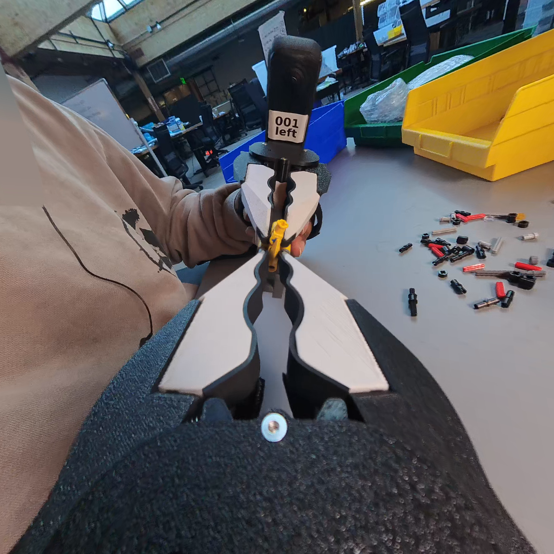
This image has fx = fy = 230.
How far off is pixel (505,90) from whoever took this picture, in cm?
39.8

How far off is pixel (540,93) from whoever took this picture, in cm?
23.6

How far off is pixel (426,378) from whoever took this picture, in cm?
6.6

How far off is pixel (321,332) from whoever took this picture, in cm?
8.0

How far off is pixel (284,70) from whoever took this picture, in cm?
19.8

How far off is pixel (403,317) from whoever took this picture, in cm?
20.7

